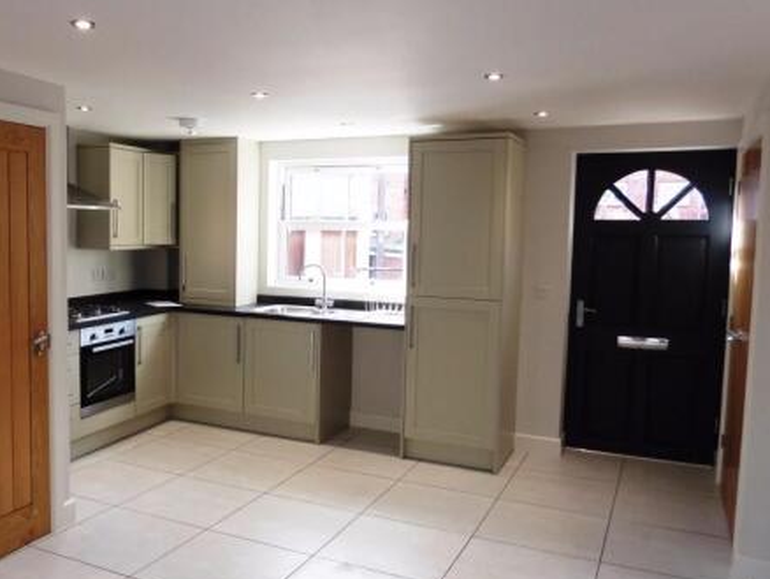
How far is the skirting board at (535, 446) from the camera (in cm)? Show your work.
Endpoints: (514, 442), (561, 449)
Actual size ≈ 33.0 cm
Size in pixels = sqrt((561 - 514)^2 + (449 - 442)^2) = 48 px
Focal length ≈ 710 px
Depth = focal length * actual size / size in pixels = 710 * 33.0 / 48 = 488.1 cm
